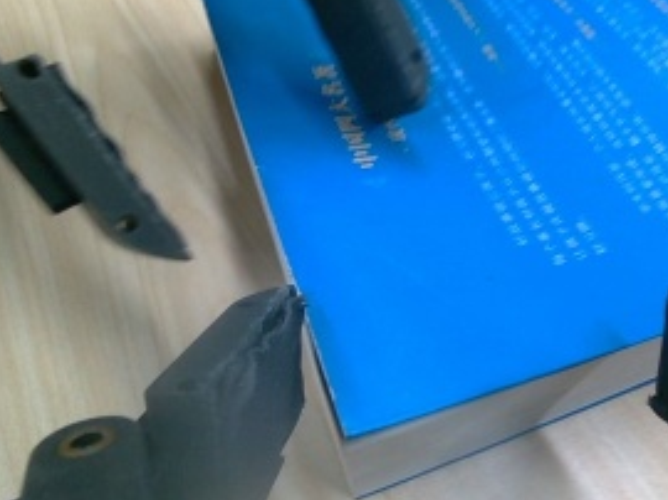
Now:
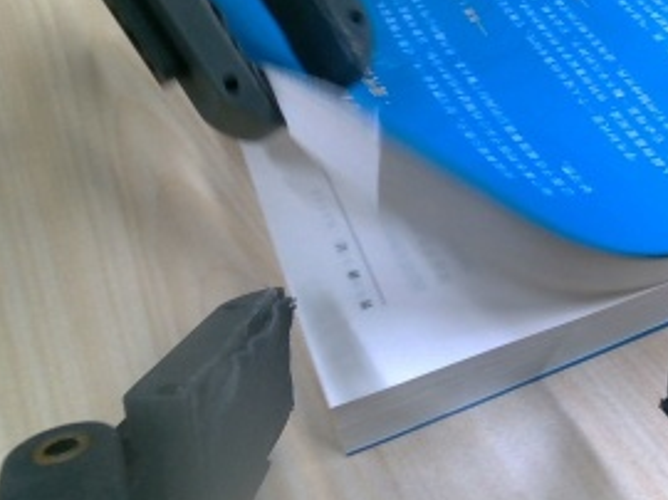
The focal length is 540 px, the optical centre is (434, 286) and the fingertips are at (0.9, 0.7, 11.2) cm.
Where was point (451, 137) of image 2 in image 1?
[467, 188]
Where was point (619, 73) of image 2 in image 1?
[635, 119]
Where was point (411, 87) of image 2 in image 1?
[430, 129]
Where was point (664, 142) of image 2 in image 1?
out of view
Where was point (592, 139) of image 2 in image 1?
[608, 190]
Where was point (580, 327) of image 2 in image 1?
[588, 372]
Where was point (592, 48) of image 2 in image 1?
[609, 92]
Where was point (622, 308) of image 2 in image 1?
[628, 354]
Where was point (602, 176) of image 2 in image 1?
[615, 233]
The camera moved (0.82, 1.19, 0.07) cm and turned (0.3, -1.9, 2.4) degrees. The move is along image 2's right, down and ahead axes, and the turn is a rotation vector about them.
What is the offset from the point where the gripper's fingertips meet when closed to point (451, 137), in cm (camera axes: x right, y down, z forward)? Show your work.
Match in image 1: (467, 188)
Lens distortion: small
With the camera's turn undone = (467, 188) rotated by (-0.3, 1.9, -2.4) degrees = (481, 189)
Disparity in y = 189 - 137 = 52 px
Pixels from centre = 189 - 286 = -97 px
Depth = (focal length * move down - pixels from centre * move ahead) / disparity = (540 * 1.19 - (-97) * 0.07) / 52 = (642.6 - (-6.79)) / 52 = 649.39 / 52 = 12.5 cm
Right of the camera = (x - centre x) * depth / focal length = (451 - 434) * 12.5 / 540 = 0.4 cm
Down from the camera = (y - centre y) * depth / focal length = (137 - 286) * 12.5 / 540 = -3.4 cm
From the fingertips = (right, down, depth) - fingertips = (0.4, -3.4, 12.5) - (0.9, 0.7, 11.2) = (-0.5, -4.1, 1.3) cm
If I closed now, would that point be between the fingertips? no
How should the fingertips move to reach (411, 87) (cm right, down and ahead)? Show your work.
Match in image 1: (430, 129)
Lens distortion: small
With the camera's turn undone = (430, 129) rotated by (-0.3, 1.9, -2.4) degrees = (441, 132)
Disparity in y = 132 - 87 = 45 px
Pixels from centre = 132 - 286 = -154 px
Depth = (focal length * move down - pixels from centre * move ahead) / disparity = (540 * 1.19 - (-154) * 0.07) / 45 = (642.6 - (-10.78)) / 45 = 653.38 / 45 = 14.5 cm
Right of the camera = (x - centre x) * depth / focal length = (411 - 434) * 14.5 / 540 = -0.6 cm
Down from the camera = (y - centre y) * depth / focal length = (87 - 286) * 14.5 / 540 = -5.3 cm
From the fingertips = (right, down, depth) - fingertips = (-0.6, -5.3, 14.5) - (0.9, 0.7, 11.2) = (-1.5, -6.0, 3.3) cm
If I closed now, would that point be between the fingertips? no
